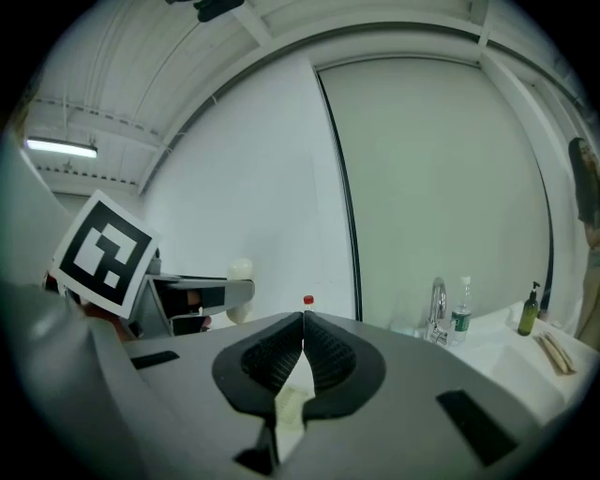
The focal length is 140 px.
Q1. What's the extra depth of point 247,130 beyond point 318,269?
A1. about 8.6 inches

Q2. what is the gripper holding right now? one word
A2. Nothing

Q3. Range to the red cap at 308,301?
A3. about 17.5 inches

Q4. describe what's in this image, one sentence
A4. A fisheye view from a gripper in a white room, with a large pale panel behind, a sink area with bottles on the right, and a black-and-white square marker on the left.

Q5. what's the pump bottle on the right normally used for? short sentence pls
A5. It's normally used to dispense a liquid such as soap.

